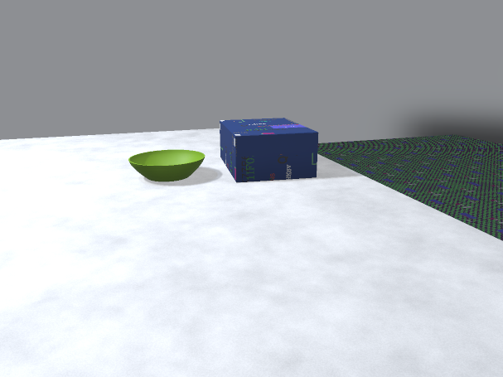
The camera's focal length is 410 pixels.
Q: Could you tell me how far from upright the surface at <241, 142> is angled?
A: 0 deg
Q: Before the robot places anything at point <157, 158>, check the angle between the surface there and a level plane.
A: 52 deg
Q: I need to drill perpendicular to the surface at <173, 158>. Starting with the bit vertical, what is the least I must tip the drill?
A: 51 deg
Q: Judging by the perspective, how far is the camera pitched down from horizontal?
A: 17 deg
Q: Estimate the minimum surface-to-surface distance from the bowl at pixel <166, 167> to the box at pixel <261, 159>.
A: 4 centimetres
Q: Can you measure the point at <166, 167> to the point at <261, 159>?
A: 13 centimetres
